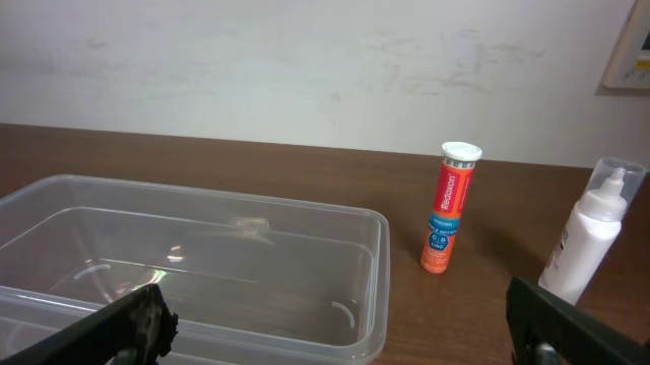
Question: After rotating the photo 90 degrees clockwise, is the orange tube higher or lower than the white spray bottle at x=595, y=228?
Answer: Higher.

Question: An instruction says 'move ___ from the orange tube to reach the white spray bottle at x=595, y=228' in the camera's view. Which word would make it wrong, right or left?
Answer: Left.

